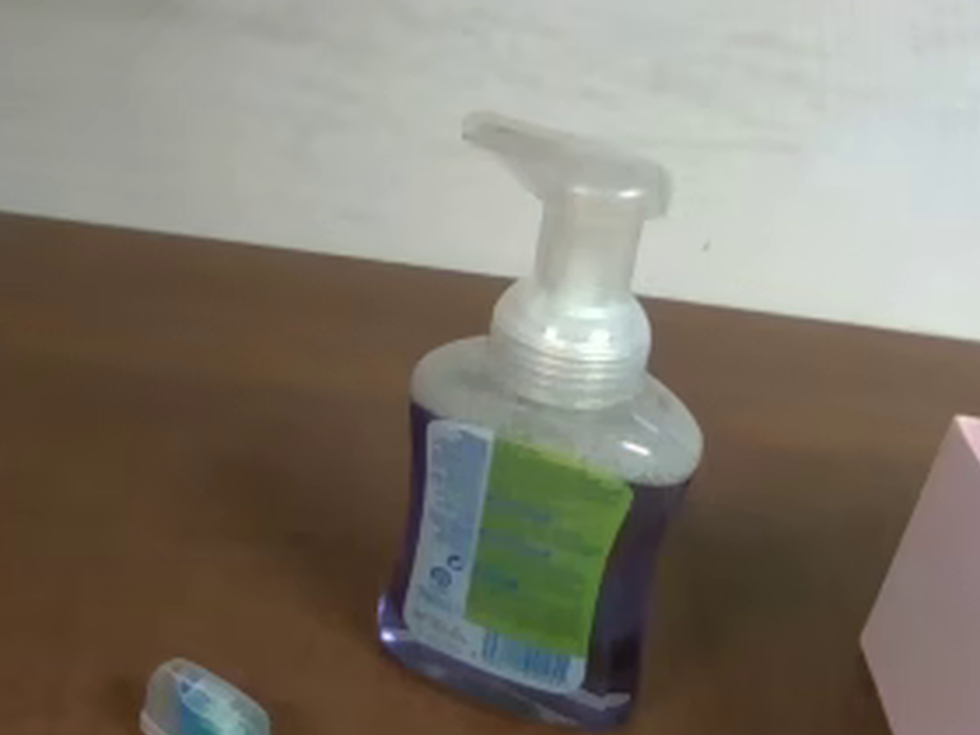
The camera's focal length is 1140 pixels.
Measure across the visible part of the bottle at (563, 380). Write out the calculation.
Real size ≈ 16.3 cm
Edge pixels: (494, 702), (613, 151)
Size in the image = √((613 - 494)² + (702 - 151)²) = 564 px
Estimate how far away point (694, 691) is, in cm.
36.3
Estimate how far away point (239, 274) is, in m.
0.591
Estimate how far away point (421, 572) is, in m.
0.334
